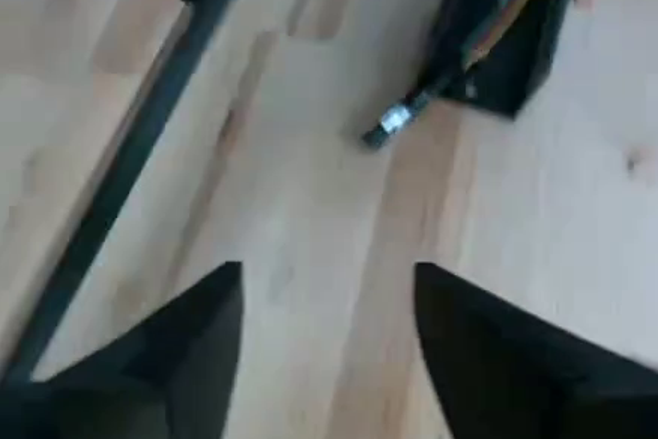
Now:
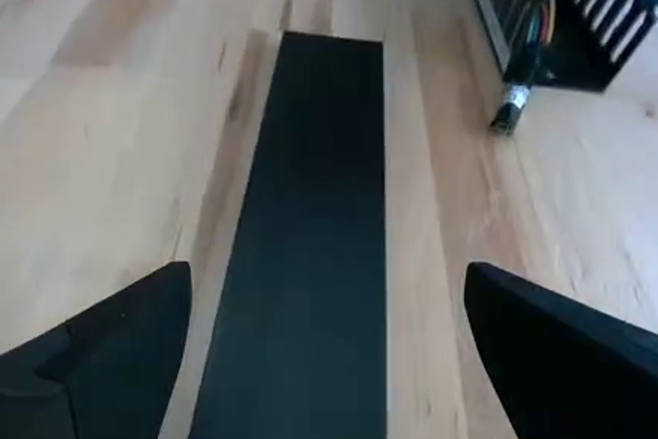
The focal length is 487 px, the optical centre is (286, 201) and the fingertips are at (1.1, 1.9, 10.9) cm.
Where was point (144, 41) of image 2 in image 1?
[166, 41]
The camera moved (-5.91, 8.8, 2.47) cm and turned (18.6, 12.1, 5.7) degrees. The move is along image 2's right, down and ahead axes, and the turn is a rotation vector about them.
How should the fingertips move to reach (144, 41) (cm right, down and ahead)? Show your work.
Match in image 1: (166, 41)
Lens distortion: small
Corrected for the turn = (166, 41) rotated by (-18.6, -12.1, -5.7) degrees = (49, 217)
Parallax in y = 217 − 41 = 176 px
Pixels from centre = 217 − 201 = 16 px
Depth = (focal length × move down − pixels from centre × move ahead) ÷ parallax = (487 × 8.8 − 16 × 2.47) ÷ 176 = (4285.6 − 39.52) ÷ 176 = 4246.08 ÷ 176 = 24.1 cm
Right of the camera = (x − centre x) × depth ÷ focal length = (144 − 286) × 24.1 ÷ 487 = -7.0 cm
Down from the camera = (y − centre y) × depth ÷ focal length = (41 − 201) × 24.1 ÷ 487 = -7.9 cm
From the fingertips = (right, down, depth) − fingertips = (-7.0, -7.9, 24.1) − (1.1, 1.9, 10.9) = (-8.1, -9.8, 13.2) cm
Would the fingertips close on that exact spot? no
